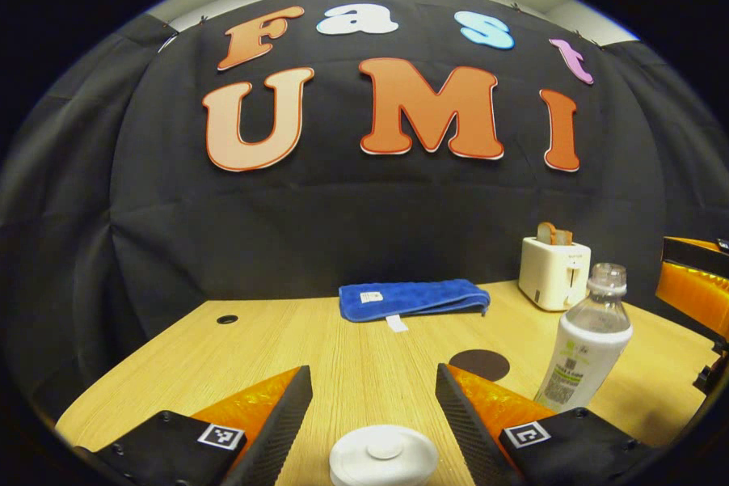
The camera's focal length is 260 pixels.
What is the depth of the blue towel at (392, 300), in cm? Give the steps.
True size ≈ 34.5 cm
Edge pixels: (339, 304), (488, 295)
Size in pixels = √((488 - 339)² + (304 - 295)²) = 149 px
Depth = focal length × true size / size in pixels = 260 × 34.5 / 149 = 60.2 cm
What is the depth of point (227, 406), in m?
0.087
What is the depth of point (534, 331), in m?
0.402
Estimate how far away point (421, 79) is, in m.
0.500
